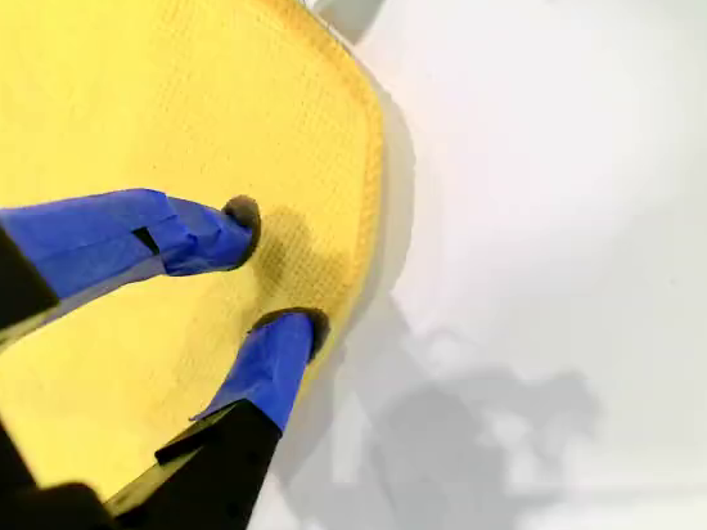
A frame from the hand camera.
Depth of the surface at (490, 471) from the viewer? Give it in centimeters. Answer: about 16.0cm
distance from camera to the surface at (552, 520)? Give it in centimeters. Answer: about 15.6cm
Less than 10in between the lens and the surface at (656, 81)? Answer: yes
